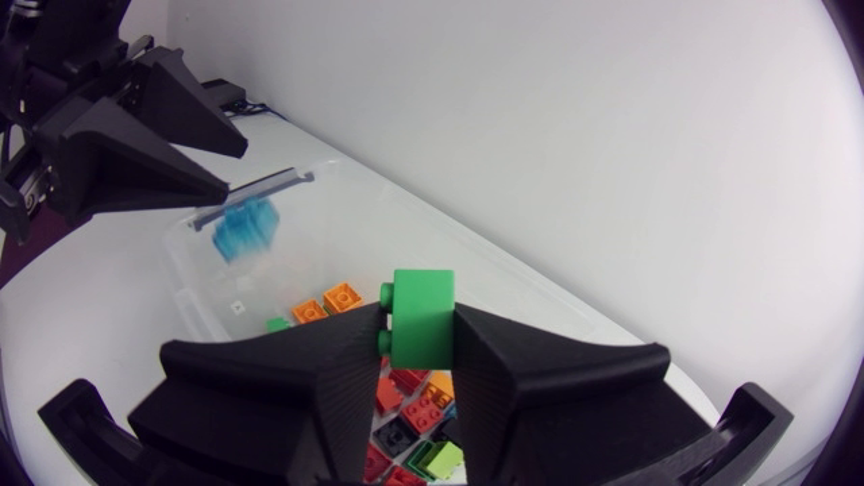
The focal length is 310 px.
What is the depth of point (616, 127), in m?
0.33
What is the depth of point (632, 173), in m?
0.34
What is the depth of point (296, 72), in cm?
65.5
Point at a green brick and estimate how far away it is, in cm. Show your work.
Pixel: (421, 293)
Edge pixels: (414, 368), (417, 268)
Apparent size = sqrt((417 - 414)**2 + (368 - 268)**2) = 100 px
True size ~ 3.1 cm
Depth = focal length * true size / apparent size = 310 * 3.1 / 100 = 9.6 cm
